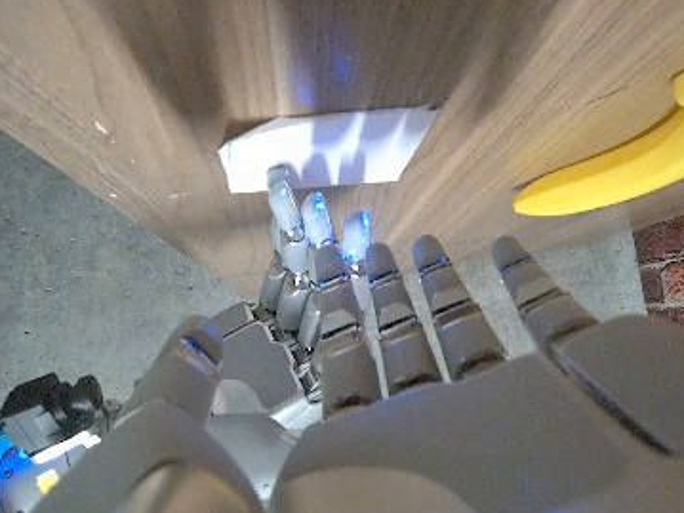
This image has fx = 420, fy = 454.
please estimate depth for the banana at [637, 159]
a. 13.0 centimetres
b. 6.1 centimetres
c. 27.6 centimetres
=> c
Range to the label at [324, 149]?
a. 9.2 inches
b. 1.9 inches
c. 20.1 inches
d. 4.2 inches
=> a
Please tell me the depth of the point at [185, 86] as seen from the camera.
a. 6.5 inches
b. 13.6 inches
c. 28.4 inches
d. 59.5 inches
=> a
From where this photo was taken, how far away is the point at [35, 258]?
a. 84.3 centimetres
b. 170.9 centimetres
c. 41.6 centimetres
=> a
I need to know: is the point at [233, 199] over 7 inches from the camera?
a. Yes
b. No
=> a
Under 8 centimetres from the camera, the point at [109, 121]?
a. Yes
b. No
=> b
